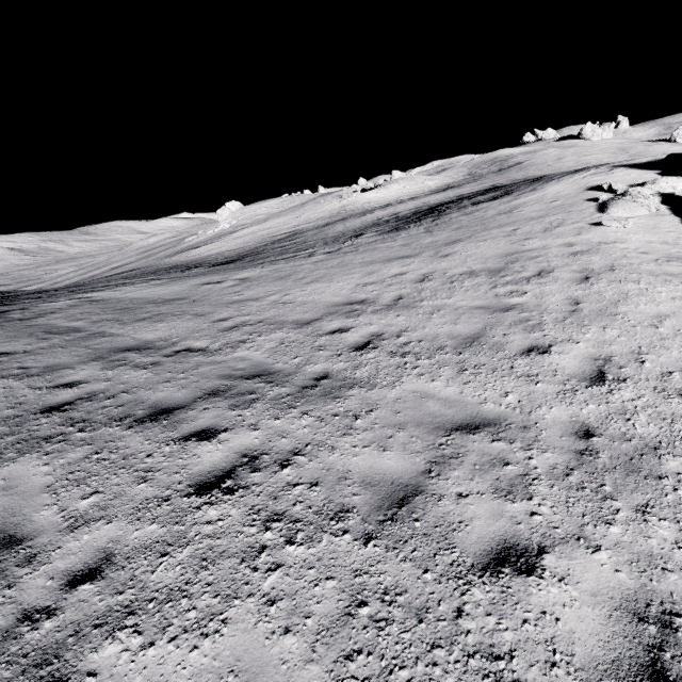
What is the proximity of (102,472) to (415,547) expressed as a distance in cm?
401

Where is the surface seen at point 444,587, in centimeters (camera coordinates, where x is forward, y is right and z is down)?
(291, 89, 211)

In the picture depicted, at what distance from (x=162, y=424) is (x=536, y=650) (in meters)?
5.21

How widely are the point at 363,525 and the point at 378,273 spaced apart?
9.37 meters

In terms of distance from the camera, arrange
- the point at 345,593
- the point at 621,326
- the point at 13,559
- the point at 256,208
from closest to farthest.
the point at 345,593 < the point at 13,559 < the point at 621,326 < the point at 256,208

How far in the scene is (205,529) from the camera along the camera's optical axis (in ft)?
11.8

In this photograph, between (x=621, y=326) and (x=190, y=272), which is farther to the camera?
(x=190, y=272)

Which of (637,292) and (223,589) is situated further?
(637,292)

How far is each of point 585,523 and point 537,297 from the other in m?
5.93

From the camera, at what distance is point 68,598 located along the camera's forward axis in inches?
120

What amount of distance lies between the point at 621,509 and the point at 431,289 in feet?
23.1

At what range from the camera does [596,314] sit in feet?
22.7

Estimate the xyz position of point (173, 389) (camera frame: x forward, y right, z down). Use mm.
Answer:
(6504, -3201, 925)

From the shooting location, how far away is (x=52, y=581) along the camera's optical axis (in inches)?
126

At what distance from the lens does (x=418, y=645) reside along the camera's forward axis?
8.41 feet

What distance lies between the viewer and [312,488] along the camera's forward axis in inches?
158

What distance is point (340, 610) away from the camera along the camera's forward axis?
2.82 metres

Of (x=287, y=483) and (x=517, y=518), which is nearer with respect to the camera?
(x=517, y=518)

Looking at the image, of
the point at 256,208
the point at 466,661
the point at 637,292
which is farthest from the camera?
the point at 256,208

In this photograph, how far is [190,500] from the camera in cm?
396

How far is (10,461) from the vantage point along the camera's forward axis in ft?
15.6

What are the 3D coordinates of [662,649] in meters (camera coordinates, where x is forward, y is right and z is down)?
(2.44, 2.30, 2.21)

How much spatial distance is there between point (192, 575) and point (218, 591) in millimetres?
332
